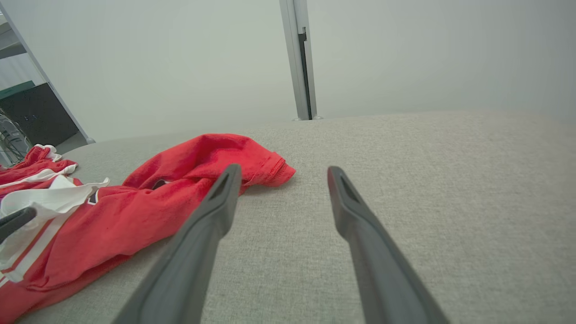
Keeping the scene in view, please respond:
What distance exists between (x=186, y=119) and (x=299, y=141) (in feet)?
2.050

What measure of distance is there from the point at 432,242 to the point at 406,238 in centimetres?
1.9

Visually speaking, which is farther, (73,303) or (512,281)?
(73,303)

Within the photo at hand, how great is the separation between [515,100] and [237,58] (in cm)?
77.9

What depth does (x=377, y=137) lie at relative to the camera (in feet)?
1.045

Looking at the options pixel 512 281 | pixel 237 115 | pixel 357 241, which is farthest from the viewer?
pixel 237 115

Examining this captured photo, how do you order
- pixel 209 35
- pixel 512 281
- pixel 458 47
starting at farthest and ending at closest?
1. pixel 209 35
2. pixel 458 47
3. pixel 512 281

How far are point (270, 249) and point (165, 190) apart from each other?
0.115 metres

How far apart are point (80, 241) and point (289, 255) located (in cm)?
18.2

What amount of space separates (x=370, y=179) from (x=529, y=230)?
133 mm

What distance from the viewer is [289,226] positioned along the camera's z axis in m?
0.208

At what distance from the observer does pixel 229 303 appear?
0.163 metres

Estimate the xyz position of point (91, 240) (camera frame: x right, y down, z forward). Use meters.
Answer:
(-0.172, 0.071, 0.187)

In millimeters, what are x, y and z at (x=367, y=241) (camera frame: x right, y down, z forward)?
(26, 26, 69)

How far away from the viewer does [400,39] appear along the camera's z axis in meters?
0.546

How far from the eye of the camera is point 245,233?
0.687ft

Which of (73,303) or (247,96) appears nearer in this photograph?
(73,303)

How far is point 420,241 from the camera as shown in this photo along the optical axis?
0.176 m

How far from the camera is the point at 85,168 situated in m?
0.408

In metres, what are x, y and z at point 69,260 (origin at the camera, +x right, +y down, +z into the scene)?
(-0.184, 0.085, 0.178)

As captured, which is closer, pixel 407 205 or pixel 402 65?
pixel 407 205

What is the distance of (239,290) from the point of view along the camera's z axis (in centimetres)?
16.9

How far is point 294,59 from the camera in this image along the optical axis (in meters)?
0.631
